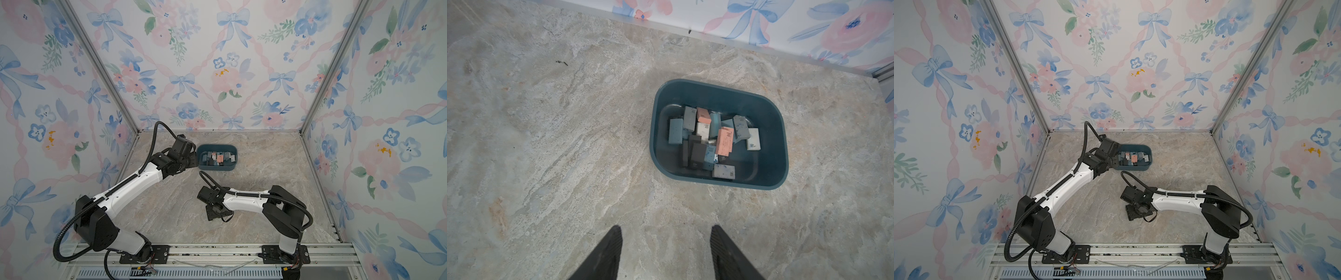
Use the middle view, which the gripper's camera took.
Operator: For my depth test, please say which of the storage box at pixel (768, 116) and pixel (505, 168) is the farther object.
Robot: The farther one is the storage box at pixel (768, 116).
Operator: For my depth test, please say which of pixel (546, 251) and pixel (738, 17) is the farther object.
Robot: The farther one is pixel (738, 17).
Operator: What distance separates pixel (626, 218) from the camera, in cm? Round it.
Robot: About 27cm.
